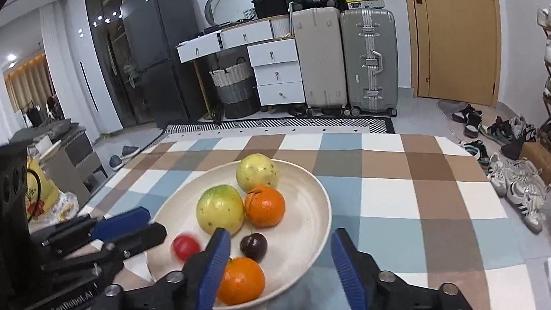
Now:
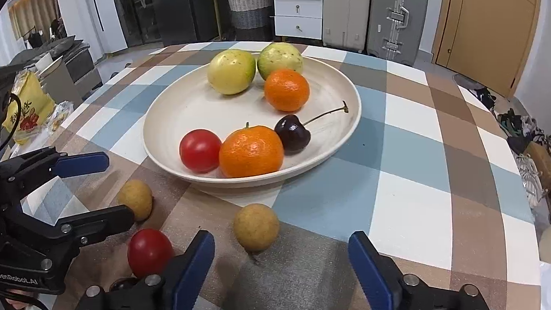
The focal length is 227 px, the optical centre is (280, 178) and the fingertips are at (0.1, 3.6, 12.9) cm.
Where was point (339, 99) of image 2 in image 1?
[314, 202]
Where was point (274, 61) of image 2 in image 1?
[249, 178]
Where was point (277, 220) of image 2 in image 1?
out of view
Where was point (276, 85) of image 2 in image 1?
[254, 206]
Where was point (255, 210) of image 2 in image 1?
out of view
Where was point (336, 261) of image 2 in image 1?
out of view
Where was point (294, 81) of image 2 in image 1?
[269, 200]
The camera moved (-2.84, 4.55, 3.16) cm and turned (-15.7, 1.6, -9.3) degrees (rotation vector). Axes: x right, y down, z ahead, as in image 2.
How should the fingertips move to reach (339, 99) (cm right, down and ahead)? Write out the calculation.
In image 1: (314, 202)
Lens distortion: too large to triangulate
Estimated depth ≈ 21.6 cm
Right of the camera ≈ 6.0 cm
Down from the camera ≈ -8.1 cm
Offset = (right, down, depth) - fingertips = (6.0, -8.1, 21.6) - (0.1, 3.6, 12.9) = (5.9, -11.7, 8.7) cm
Is that point where the fingertips would close? no
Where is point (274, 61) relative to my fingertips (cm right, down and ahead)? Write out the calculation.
In image 1: (249, 178)
Lens distortion: too large to triangulate
Estimated depth ≈ 21.2 cm
Right of the camera ≈ -0.7 cm
Down from the camera ≈ -12.1 cm
Offset = (right, down, depth) - fingertips = (-0.7, -12.1, 21.2) - (0.1, 3.6, 12.9) = (-0.8, -15.7, 8.3) cm
Is that point where the fingertips would close? no
